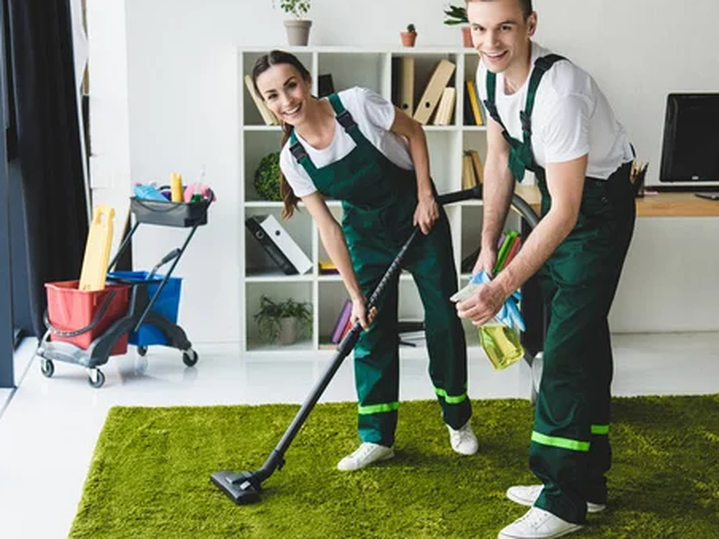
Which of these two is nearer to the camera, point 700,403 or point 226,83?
point 700,403

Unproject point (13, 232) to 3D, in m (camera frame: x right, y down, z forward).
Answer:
(-1.61, -0.17, 5.15)

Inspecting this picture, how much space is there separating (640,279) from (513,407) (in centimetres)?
166

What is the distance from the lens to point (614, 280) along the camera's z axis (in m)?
2.90

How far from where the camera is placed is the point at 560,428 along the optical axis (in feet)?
9.51

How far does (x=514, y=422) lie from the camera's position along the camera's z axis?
158 inches

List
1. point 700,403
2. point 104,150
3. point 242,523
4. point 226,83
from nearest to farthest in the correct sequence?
point 242,523, point 700,403, point 226,83, point 104,150

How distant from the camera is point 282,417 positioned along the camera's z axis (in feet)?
13.3

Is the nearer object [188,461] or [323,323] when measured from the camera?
[188,461]

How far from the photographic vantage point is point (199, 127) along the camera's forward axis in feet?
17.1

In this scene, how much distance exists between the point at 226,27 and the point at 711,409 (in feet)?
9.05

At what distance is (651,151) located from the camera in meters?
5.39

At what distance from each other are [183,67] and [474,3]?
2723 millimetres

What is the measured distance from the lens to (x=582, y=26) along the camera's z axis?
5.29 m

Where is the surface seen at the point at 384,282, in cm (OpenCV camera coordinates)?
(8, 4, 334)

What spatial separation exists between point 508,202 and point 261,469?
3.59 feet

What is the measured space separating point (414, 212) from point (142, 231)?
2.22m

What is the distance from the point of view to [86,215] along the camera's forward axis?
205 inches

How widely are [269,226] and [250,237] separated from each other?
9.9 inches

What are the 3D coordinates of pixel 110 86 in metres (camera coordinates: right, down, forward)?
(-1.55, -1.14, 6.85)

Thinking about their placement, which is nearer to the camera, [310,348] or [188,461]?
[188,461]

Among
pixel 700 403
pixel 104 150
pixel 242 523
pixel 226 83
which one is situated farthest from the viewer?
pixel 104 150

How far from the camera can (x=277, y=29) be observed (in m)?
5.17
